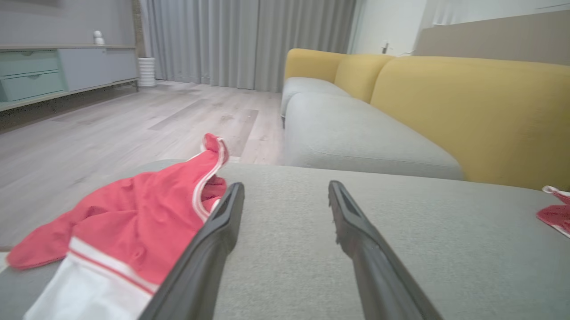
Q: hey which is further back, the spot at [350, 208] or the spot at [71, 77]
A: The spot at [71, 77]
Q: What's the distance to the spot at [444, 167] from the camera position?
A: Approximately 0.70m
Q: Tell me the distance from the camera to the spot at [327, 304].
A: Approximately 0.21m
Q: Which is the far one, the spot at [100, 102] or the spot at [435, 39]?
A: The spot at [100, 102]
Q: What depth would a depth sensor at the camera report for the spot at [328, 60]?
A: Approximately 2.68m
